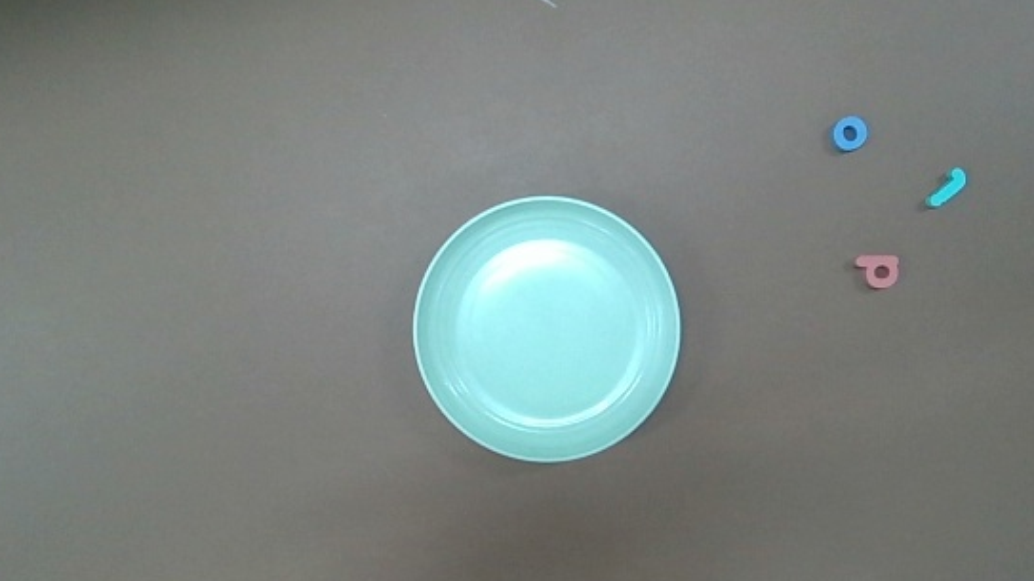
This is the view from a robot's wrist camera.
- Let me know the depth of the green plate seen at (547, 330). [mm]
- Looks like 564 mm.
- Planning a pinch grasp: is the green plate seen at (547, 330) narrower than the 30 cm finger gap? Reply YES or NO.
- YES
